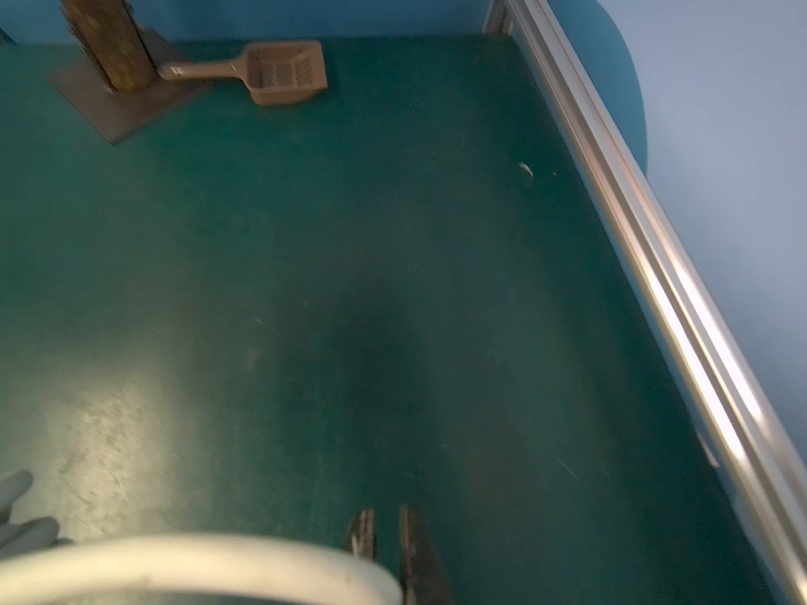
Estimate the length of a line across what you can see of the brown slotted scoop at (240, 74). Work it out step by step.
True size ≈ 20.5 cm
Endpoints: (163, 78), (325, 71)
Apparent size = √((325 − 163)² + (78 − 71)²) = 162 px
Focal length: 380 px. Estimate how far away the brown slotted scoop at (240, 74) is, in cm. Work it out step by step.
Distance = focal length × true size / apparent size = 380 × 20.5 / 162 = 48.1 cm
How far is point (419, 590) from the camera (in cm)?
6.5
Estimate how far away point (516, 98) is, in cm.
52.9
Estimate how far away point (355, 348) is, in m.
0.362
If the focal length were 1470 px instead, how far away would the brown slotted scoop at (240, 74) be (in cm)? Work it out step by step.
Distance = focal length × true size / apparent size = 1470 × 20.5 / 162 = 186.0 cm
